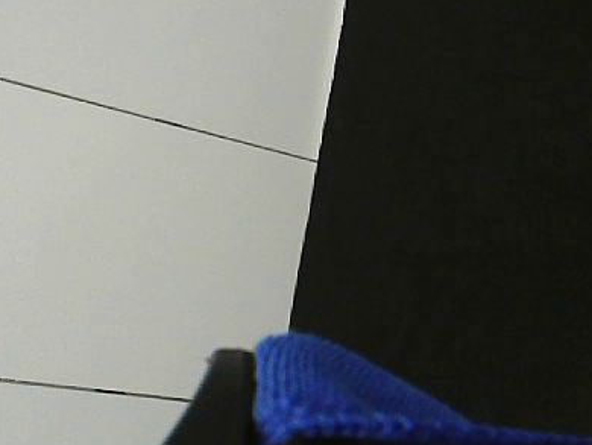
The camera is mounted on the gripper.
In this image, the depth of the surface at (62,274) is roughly 104.8 cm.
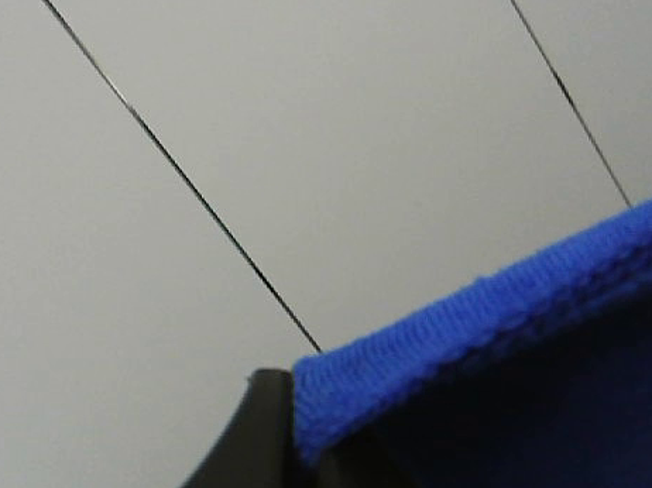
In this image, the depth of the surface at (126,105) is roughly 71.6 cm.
